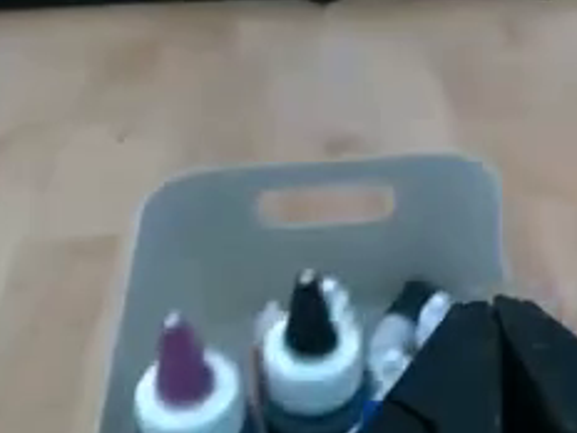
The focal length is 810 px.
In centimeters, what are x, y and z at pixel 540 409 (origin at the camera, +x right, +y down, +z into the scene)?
(2.5, 1.9, 7.7)

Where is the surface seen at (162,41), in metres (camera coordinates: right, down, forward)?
(-0.092, -0.133, 0.625)

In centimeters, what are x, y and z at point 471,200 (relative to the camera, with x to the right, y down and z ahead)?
(7.7, -0.7, 33.0)

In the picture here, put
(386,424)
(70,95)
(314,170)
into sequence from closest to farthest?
(386,424) < (314,170) < (70,95)

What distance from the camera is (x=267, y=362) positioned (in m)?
0.23

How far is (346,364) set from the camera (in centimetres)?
23.0

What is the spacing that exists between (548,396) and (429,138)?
0.43 m

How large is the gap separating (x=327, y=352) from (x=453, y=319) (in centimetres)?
13.5

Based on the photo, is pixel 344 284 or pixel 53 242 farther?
pixel 53 242

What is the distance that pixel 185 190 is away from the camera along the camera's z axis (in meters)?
0.34

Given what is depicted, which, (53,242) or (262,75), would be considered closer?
(53,242)

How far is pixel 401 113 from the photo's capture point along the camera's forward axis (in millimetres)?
525

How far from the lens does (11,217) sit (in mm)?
468

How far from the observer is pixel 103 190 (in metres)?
0.48

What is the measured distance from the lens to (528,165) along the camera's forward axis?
471 millimetres

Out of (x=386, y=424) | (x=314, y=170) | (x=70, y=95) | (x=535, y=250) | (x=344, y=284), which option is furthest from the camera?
(x=70, y=95)

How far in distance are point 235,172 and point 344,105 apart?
8.59 inches

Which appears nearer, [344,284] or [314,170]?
[314,170]

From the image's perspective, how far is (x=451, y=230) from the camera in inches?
13.46

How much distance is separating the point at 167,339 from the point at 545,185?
304mm

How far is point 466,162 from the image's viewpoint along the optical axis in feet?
1.07

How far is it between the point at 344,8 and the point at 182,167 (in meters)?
0.24

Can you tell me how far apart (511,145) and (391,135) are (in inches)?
2.96
